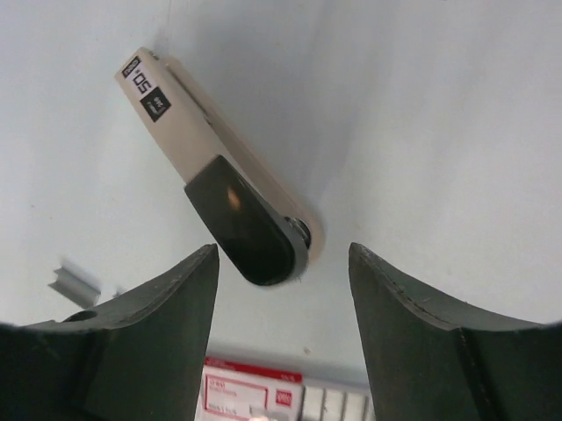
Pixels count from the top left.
Query: Give me the depth of point [479, 183]. Answer in a sentence.
Result: From the viewpoint of this photo, point [479, 183] is 0.189 m away.
Query: Give me the depth of point [262, 170]. Answer in a sentence.
Result: From the viewpoint of this photo, point [262, 170] is 0.210 m away.
Query: Give me the depth of point [385, 198]. Answer in a sentence.
Result: From the viewpoint of this photo, point [385, 198] is 0.199 m away.
Query: Give me the depth of point [4, 132]. Answer in a sentence.
Result: From the viewpoint of this photo, point [4, 132] is 0.242 m away.
Query: Give me the depth of point [206, 85]. Answer in a sentence.
Result: From the viewpoint of this photo, point [206, 85] is 0.211 m away.
Query: Give me the depth of point [196, 67]. Answer in a sentence.
Result: From the viewpoint of this photo, point [196, 67] is 0.211 m away.
Query: What's the range from the camera to point [128, 286]? Answer in a sentence.
Result: As far as I can tell, point [128, 286] is 0.237 m from the camera.
